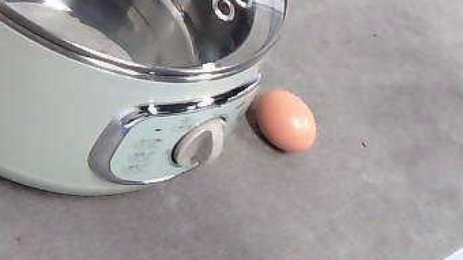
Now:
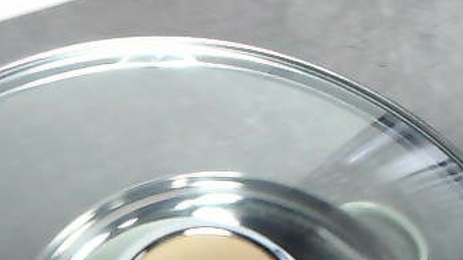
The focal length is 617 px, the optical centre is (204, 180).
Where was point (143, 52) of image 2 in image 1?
out of view
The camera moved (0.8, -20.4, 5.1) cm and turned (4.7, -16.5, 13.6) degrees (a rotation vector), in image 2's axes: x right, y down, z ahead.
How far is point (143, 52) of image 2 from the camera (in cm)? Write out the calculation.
Match in image 1: out of view, so can't triangulate
Estimated depth ≈ 27.1 cm
